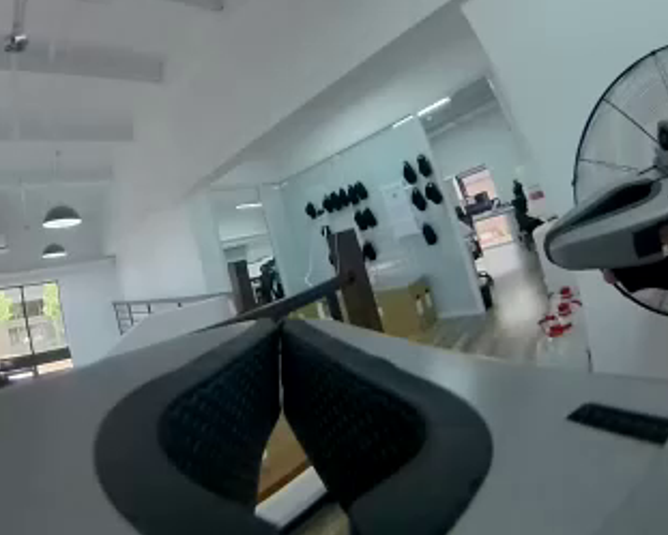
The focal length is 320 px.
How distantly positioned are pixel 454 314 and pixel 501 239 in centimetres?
370.0

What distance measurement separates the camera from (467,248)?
3.573 metres

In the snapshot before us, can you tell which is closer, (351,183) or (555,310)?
(555,310)

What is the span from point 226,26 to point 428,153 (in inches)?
98.74

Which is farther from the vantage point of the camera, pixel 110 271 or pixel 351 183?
pixel 110 271

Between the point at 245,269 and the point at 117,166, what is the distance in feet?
11.531

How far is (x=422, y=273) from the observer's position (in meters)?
3.954

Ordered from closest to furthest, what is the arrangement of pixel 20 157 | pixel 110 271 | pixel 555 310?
pixel 555 310
pixel 20 157
pixel 110 271

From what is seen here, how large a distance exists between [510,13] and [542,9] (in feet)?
0.480

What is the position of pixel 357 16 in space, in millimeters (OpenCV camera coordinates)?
(190, -1385, 1474)

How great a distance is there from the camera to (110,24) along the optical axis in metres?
1.957

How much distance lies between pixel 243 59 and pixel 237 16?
1.385 ft

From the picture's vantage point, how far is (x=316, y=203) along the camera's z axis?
458.9 cm

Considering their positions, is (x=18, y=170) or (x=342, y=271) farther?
(x=18, y=170)

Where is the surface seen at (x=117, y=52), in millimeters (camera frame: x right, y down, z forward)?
(-2264, -2144, 2383)

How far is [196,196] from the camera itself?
3905mm

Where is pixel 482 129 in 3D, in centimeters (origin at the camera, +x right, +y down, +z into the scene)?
(314.2, -262.0, 611.2)

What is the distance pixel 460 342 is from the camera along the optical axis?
10.018 feet

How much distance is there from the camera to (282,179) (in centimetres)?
482.0

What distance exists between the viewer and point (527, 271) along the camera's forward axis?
4.431 m

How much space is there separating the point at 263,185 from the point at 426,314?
9.545 ft

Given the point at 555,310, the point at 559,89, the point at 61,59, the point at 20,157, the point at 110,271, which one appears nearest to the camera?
the point at 559,89

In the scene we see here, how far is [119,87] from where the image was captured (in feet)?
9.547
